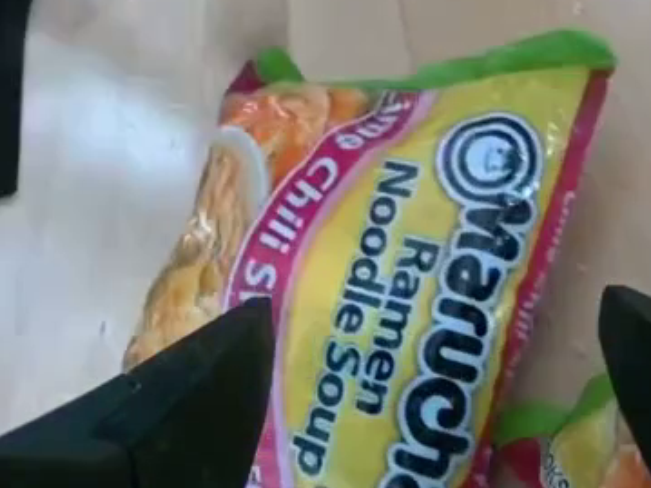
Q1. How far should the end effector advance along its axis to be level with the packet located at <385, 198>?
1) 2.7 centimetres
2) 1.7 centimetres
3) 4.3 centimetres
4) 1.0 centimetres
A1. 1) 2.7 centimetres

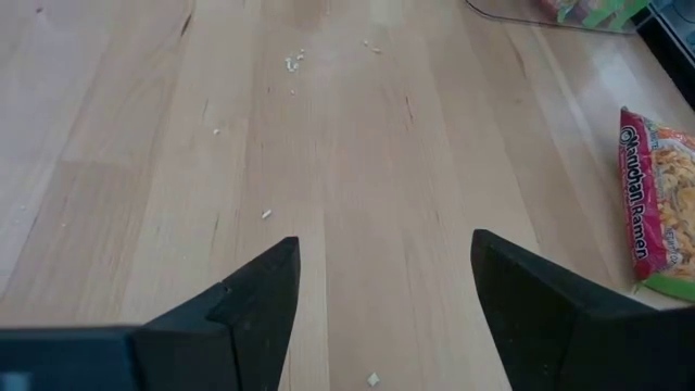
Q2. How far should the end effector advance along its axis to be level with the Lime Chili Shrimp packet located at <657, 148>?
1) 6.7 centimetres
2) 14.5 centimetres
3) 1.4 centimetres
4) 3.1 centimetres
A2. 2) 14.5 centimetres

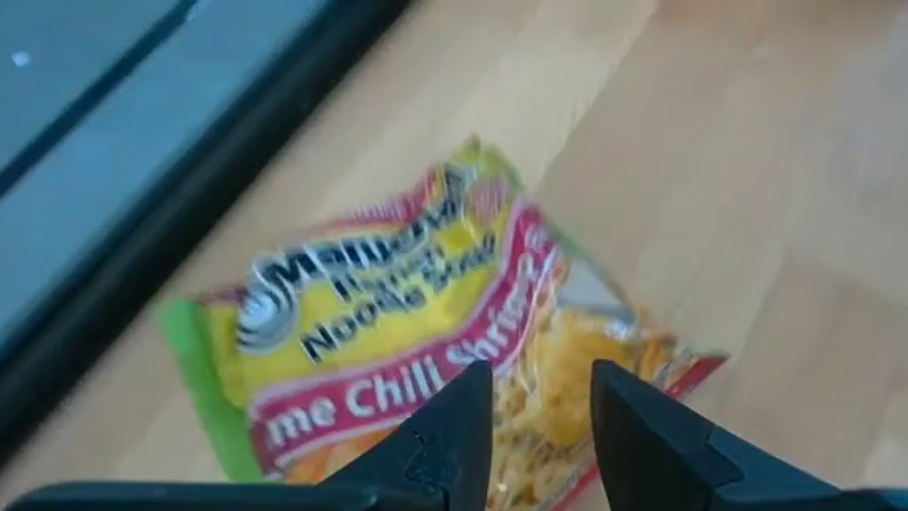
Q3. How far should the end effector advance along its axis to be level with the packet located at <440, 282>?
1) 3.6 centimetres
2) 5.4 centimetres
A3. 2) 5.4 centimetres

